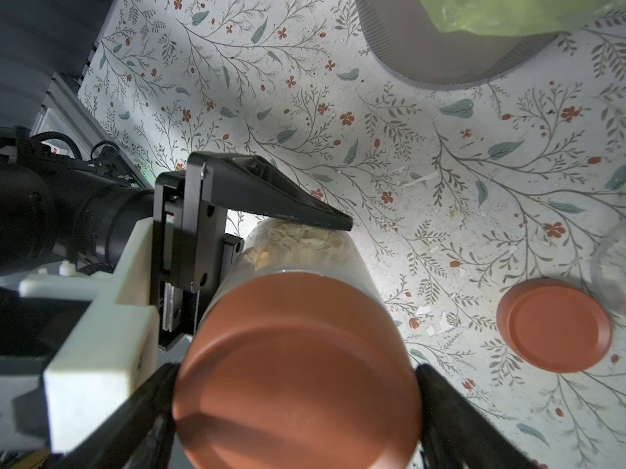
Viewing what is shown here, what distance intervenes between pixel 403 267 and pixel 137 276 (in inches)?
11.12

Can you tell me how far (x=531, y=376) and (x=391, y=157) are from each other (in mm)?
267

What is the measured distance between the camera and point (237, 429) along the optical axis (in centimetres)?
8.0

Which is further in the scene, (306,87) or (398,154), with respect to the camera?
(306,87)

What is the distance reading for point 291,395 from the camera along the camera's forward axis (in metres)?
0.079

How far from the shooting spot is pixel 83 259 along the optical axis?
15.5cm

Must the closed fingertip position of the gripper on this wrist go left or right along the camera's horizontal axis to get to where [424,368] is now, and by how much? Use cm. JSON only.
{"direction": "right", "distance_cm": 4.3}

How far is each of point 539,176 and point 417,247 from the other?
13.4 cm

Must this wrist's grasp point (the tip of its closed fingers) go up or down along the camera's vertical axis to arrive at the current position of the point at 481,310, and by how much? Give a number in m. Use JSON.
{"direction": "down", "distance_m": 0.029}

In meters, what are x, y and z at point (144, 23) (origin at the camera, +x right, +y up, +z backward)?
(-0.283, 0.331, -0.422)

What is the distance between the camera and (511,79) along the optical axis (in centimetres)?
28.1

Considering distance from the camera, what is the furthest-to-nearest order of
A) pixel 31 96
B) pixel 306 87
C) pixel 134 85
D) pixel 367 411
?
pixel 31 96 > pixel 134 85 > pixel 306 87 > pixel 367 411

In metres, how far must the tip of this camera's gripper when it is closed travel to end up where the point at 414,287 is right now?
0.259

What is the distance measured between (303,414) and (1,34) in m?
0.706

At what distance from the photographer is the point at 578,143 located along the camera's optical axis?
0.882 ft

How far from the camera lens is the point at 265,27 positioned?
0.358m

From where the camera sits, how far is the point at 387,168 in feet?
1.060

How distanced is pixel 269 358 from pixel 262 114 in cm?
35.4

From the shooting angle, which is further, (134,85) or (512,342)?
(134,85)

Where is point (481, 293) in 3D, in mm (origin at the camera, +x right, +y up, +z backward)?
(186, -60, -303)

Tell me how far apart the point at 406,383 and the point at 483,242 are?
0.889 feet

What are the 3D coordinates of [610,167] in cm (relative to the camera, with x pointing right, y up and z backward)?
(28.0, 6.0, -26.4)

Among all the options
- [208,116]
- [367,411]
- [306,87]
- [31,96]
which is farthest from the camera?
[31,96]

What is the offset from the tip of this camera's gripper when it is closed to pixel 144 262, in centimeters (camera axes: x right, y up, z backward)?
(-8.0, 3.6, -3.3)

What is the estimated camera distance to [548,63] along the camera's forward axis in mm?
271

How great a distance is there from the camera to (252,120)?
0.373m

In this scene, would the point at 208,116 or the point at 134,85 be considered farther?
the point at 134,85
